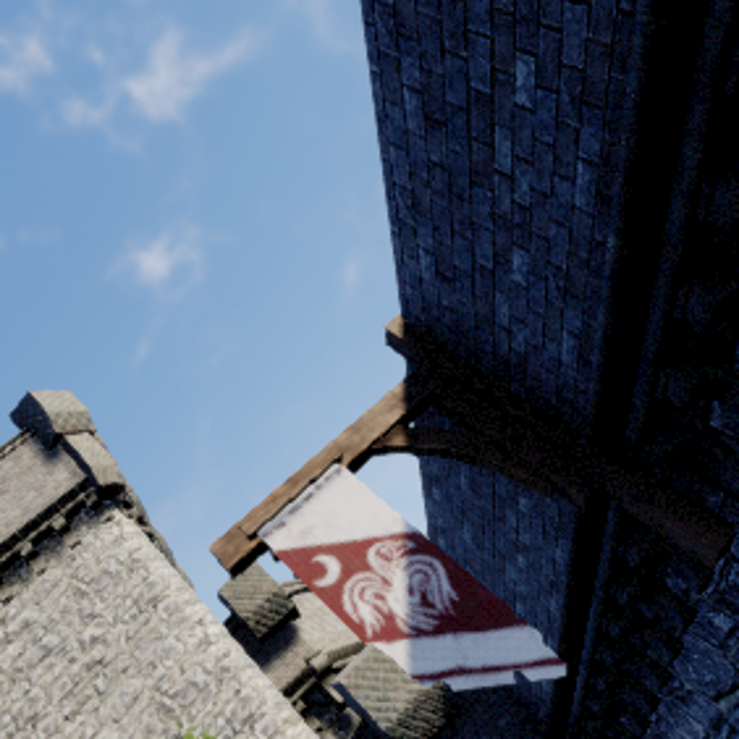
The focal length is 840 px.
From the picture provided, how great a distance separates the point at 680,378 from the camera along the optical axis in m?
7.28

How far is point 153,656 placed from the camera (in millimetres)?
18584

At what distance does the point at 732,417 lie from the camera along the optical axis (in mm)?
7698

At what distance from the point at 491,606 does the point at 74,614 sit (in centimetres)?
1482

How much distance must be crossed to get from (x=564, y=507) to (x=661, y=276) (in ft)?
12.9

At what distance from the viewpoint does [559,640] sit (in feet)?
40.6

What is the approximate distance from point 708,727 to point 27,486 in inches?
645

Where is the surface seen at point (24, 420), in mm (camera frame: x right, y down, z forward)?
(-9787, 1432, 22592)

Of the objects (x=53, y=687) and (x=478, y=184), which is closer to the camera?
(x=478, y=184)

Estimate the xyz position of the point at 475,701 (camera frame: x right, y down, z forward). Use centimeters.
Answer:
(182, 610, 1626)

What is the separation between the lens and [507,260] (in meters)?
7.67

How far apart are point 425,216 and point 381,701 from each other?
10.8 metres

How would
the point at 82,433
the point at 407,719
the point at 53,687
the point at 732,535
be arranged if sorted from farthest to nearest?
1. the point at 82,433
2. the point at 53,687
3. the point at 407,719
4. the point at 732,535

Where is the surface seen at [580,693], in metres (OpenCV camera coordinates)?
(3.05, 4.85, 13.48)

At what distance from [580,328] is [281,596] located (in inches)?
688

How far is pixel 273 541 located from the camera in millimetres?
8059

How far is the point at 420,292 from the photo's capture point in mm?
9147

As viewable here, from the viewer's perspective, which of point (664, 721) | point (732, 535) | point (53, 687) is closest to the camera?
point (732, 535)

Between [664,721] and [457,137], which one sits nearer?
[457,137]

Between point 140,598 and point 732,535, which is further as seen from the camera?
point 140,598

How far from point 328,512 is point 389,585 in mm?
938

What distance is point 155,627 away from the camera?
18980 millimetres

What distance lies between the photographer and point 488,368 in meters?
9.14
